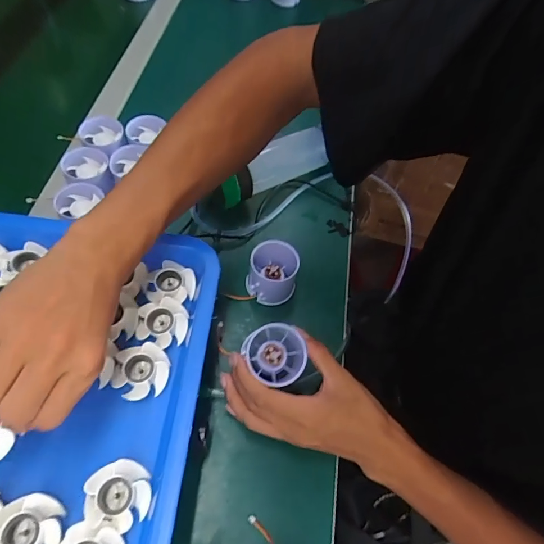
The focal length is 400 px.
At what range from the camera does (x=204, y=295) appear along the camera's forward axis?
0.36 meters

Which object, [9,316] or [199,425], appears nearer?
[9,316]

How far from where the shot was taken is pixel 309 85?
334 millimetres

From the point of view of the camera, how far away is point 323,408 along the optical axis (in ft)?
1.06

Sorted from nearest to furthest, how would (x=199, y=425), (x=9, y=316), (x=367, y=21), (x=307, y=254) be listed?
1. (x=9, y=316)
2. (x=367, y=21)
3. (x=199, y=425)
4. (x=307, y=254)

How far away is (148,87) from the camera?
3.176ft

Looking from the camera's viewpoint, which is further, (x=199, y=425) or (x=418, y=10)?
(x=199, y=425)

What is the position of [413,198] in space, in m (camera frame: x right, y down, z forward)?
(0.260, -0.135, 0.730)

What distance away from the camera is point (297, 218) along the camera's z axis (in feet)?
1.68

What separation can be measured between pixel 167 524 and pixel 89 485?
61 millimetres

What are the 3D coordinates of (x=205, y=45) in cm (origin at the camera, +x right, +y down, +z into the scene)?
(-14.6, -50.0, 87.7)

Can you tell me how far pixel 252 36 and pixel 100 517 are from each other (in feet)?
3.08

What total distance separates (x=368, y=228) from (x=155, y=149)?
1.964 feet

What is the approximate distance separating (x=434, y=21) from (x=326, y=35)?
0.08m

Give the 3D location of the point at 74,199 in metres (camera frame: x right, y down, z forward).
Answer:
(-0.221, -0.081, 0.444)

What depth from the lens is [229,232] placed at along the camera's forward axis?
47.3 centimetres

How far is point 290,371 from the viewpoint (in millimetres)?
371

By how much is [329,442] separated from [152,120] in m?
0.43

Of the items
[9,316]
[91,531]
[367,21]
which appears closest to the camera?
[9,316]

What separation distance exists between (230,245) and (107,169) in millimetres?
165

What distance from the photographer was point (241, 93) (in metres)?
0.32

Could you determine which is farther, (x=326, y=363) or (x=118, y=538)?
(x=326, y=363)

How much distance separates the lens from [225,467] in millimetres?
361
